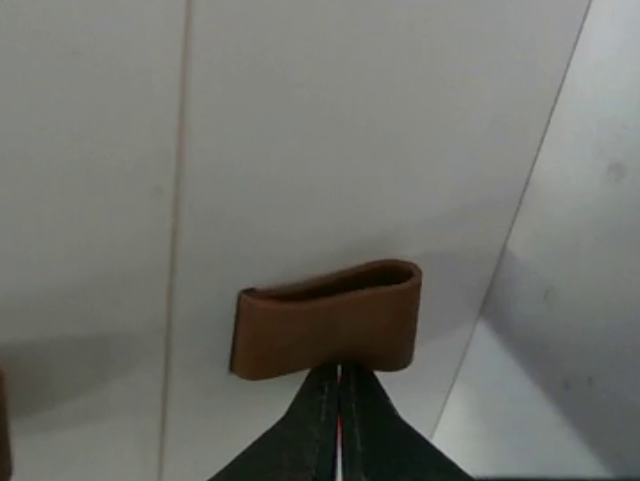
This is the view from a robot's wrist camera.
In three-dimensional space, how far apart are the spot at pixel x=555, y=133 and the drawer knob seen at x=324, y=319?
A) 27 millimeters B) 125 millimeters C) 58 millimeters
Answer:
C
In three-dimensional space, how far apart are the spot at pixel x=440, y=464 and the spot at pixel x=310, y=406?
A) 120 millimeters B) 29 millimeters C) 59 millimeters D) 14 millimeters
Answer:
B
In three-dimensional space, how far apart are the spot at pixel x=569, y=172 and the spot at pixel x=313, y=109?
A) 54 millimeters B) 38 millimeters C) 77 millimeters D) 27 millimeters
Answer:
A
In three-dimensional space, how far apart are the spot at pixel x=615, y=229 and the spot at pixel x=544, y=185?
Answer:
19 millimeters
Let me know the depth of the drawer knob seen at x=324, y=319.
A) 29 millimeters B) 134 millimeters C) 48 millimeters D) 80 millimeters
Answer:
B
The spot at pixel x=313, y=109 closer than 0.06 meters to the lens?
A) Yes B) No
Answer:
B
